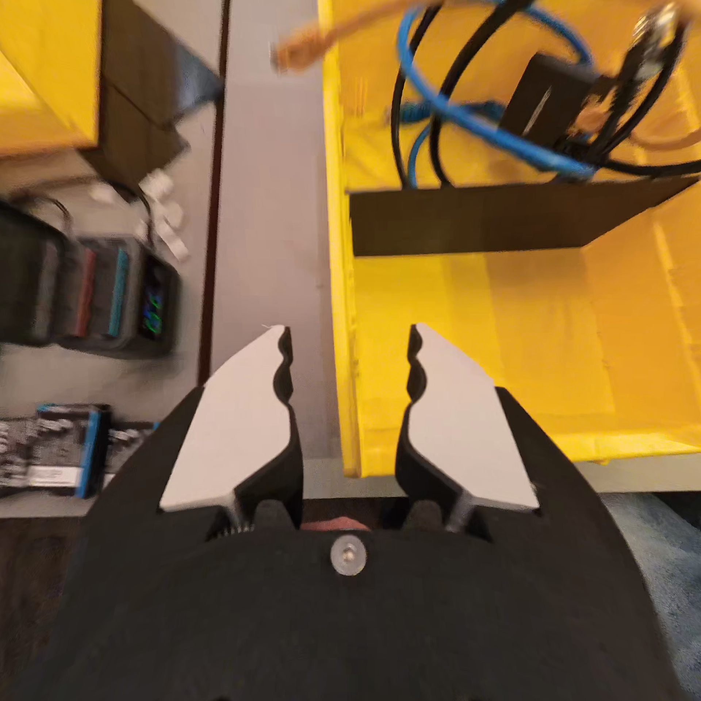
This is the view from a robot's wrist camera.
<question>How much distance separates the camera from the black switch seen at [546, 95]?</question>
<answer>183 millimetres</answer>
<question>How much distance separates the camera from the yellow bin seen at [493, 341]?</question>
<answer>222 millimetres</answer>
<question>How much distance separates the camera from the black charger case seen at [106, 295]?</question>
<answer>181 millimetres</answer>
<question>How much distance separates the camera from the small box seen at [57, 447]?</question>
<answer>198 millimetres</answer>
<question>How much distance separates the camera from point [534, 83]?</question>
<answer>183 millimetres</answer>
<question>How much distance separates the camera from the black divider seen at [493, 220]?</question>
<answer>190 millimetres</answer>
